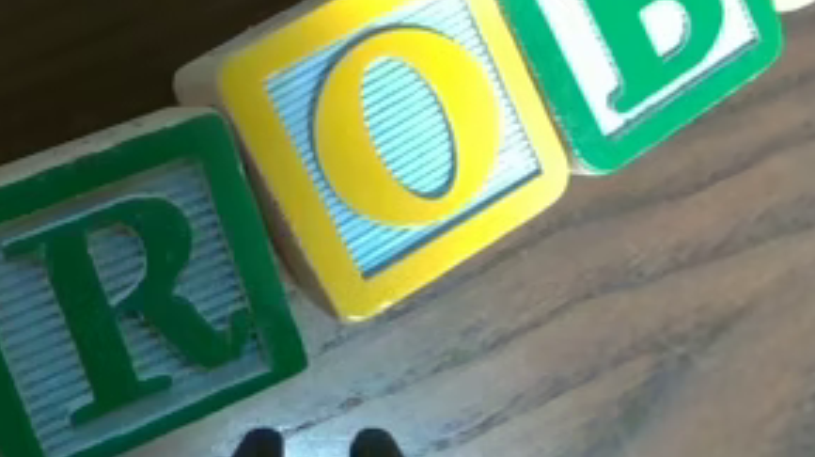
<question>If the green cube at column 97, row 266 were pushed to the left in the image, would it end up nearer the photo's centre? Answer in JSON.</question>
<answer>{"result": "no"}</answer>
<question>If someone who confuses left with right were asked to point at the object on the left here, which would they point at, the green cube at column 97, row 266 or the yellow cube at column 373, row 91? Answer in JSON.</question>
<answer>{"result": "the yellow cube"}</answer>
<question>In pixel coordinates with the origin at the top-left and y increasing downward, which has the smaller y value: the green cube at column 97, row 266 or the yellow cube at column 373, row 91? Answer in JSON.</question>
<answer>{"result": "the yellow cube"}</answer>
